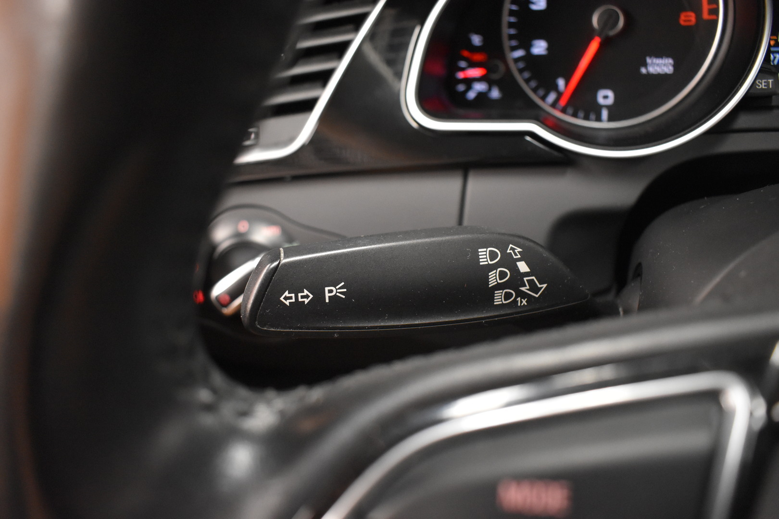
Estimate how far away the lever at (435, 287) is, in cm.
19.5
